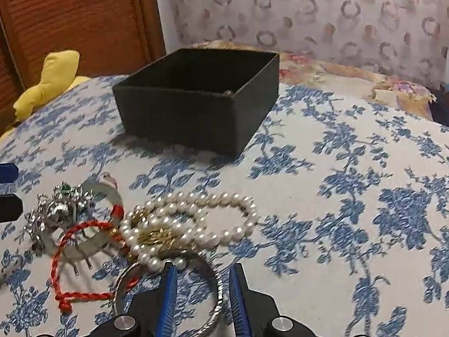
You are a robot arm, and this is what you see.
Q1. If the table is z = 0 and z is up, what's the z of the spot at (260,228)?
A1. 0.0 centimetres

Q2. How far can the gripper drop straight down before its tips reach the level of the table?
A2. 2.0 centimetres

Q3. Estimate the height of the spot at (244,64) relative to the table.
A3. 4.1 centimetres

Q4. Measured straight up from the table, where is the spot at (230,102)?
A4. 5.2 centimetres

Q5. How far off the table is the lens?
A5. 13.9 centimetres

